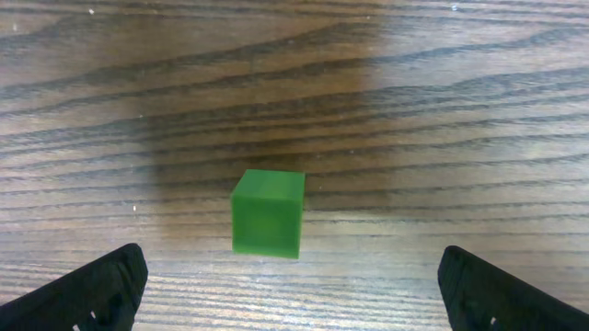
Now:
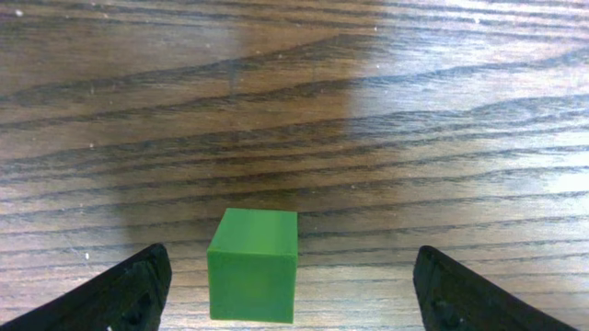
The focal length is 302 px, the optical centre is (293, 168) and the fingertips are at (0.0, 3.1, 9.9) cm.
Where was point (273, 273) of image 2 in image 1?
[283, 214]
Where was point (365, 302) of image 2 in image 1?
[364, 255]
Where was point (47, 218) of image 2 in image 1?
[105, 176]
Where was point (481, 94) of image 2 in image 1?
[460, 71]
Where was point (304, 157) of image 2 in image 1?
[310, 126]
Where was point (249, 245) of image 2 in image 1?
[264, 192]
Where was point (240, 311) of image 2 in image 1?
[257, 246]
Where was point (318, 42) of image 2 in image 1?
[321, 30]
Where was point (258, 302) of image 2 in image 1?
[270, 239]
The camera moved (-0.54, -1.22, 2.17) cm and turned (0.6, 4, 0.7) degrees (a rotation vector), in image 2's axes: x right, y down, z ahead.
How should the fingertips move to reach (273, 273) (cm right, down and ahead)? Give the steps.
In image 1: (283, 214)
Lens distortion: small
Corrected for the turn = (283, 214) rotated by (-0.6, -4, -0.7) degrees = (262, 218)
Disparity in y = 218 - 273 = -55 px
Pixels from centre = 218 - 168 = 50 px
Depth = (focal length * move down - pixels from centre * move ahead) / disparity = (302 * (-1.22) - 50 * 2.17) / (-55) = (-368.44 - 108.5) / (-55) = -476.94 / (-55) = 8.7 cm
Right of the camera = (x - centre x) * depth / focal length = (273 - 293) * 8.7 / 302 = -0.6 cm
Down from the camera = (y - centre y) * depth / focal length = (273 - 168) * 8.7 / 302 = 3.0 cm
From the fingertips = (right, down, depth) - fingertips = (-0.6, 3.0, 8.7) - (0.0, 3.1, 9.9) = (-0.6, -0.1, -1.2) cm
If I closed now, would that point be between the fingertips? yes
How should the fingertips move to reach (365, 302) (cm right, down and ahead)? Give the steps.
In image 1: (364, 255)
Lens distortion: small
Corrected for the turn = (364, 255) rotated by (-0.6, -4, -0.7) degrees = (343, 256)
Disparity in y = 256 - 302 = -46 px
Pixels from centre = 256 - 168 = 88 px
Depth = (focal length * move down - pixels from centre * move ahead) / disparity = (302 * (-1.22) - 88 * 2.17) / (-46) = (-368.44 - 190.96) / (-46) = -559.4 / (-46) = 12.2 cm
Right of the camera = (x - centre x) * depth / focal length = (365 - 293) * 12.2 / 302 = 2.9 cm
Down from the camera = (y - centre y) * depth / focal length = (302 - 168) * 12.2 / 302 = 5.4 cm
From the fingertips = (right, down, depth) - fingertips = (2.9, 5.4, 12.2) - (0.0, 3.1, 9.9) = (2.9, 2.3, 2.3) cm
If I closed now, would that point be between the fingertips? no
